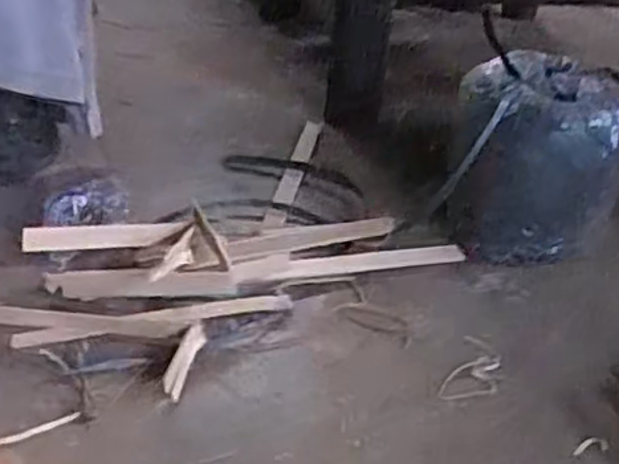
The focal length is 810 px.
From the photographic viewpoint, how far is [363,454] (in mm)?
624

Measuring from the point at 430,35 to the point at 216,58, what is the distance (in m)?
0.401

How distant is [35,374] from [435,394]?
336 millimetres

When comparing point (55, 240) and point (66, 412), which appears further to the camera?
point (55, 240)

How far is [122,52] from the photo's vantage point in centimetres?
151.6

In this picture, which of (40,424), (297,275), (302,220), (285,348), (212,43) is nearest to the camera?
(40,424)

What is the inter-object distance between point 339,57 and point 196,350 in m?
0.932

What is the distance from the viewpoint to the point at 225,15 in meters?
1.542

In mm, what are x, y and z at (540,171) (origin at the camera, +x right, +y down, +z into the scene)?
(238, -62, 829)

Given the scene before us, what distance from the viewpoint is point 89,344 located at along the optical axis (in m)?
0.699

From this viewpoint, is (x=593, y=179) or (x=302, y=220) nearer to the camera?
(x=593, y=179)

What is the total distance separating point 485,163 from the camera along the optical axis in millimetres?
832

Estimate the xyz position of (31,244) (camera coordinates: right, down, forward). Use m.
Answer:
(-0.269, 0.012, 0.790)

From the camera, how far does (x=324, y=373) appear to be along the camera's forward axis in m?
0.700

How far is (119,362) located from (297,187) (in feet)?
1.275

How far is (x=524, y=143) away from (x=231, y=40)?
2.725 feet

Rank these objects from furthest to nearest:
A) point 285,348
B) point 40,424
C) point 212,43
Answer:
1. point 212,43
2. point 285,348
3. point 40,424

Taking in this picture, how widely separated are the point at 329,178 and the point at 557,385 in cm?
41.7

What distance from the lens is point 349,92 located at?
5.081 ft

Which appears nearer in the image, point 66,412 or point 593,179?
point 66,412

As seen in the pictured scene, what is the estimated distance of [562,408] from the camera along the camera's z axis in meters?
0.665

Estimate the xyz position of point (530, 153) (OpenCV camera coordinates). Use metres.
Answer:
(0.226, -0.081, 0.818)

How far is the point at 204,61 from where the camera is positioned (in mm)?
1526
